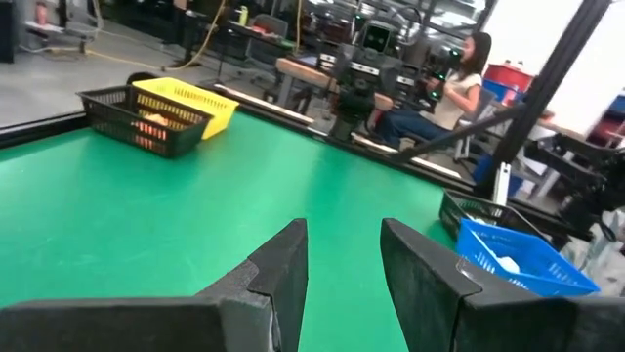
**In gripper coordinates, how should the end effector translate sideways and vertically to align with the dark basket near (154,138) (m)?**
Left 0.234 m, then down 0.041 m.

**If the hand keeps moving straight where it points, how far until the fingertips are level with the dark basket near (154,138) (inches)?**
13.1 in.

